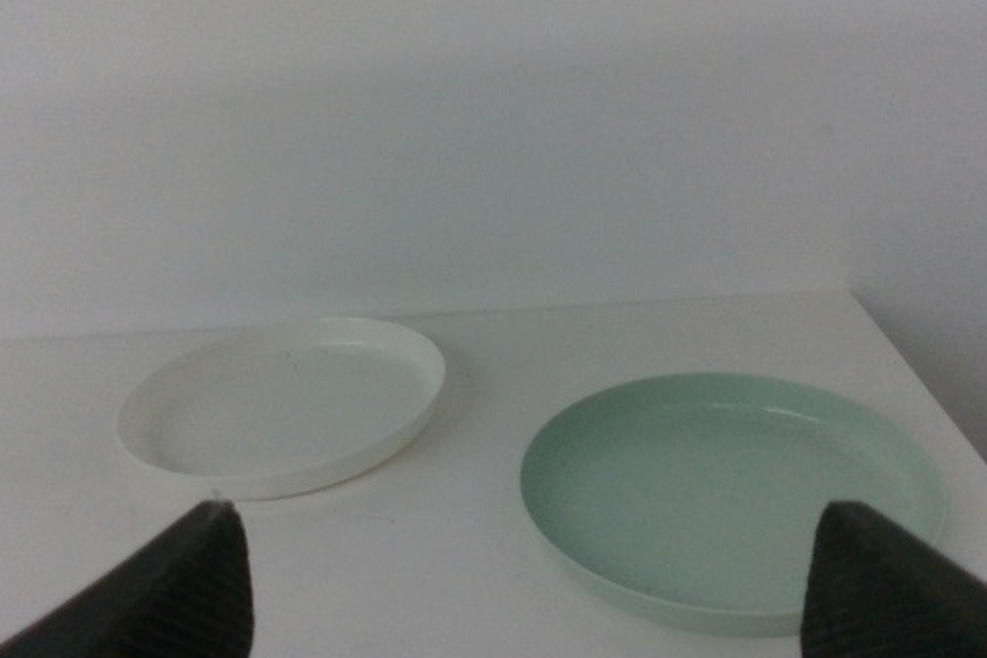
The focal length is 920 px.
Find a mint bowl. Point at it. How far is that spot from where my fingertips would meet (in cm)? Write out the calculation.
Where the fingertips would meet: pixel (521, 578), depth: about 11.9 cm
Mint bowl: pixel (733, 489), depth: about 43.1 cm
Forward = object depth - fingertip depth = 43.1 - 11.9 = 31.2 cm
Right of the fingertips: about 11.9 cm
Down from the fingertips: about 4.3 cm
Straight-line distance = sqrt(forward^2 + right^2 + down^2) = sqrt(31.2^2 + 11.9^2 + 4.3^2) = 33.7 cm
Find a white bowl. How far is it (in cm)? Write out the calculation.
Pixel: (285, 404)
Edge pixels: (120, 440), (448, 380)
Size in the image = sqrt((448 - 120)^2 + (440 - 380)^2) = 333 px
True size: about 18.4 cm
Depth = focal length * true size / size in the image = 920 * 18.4 / 333 = 50.8 cm
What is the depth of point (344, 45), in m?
0.574
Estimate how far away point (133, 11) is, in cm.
57.0
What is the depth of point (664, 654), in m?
0.346
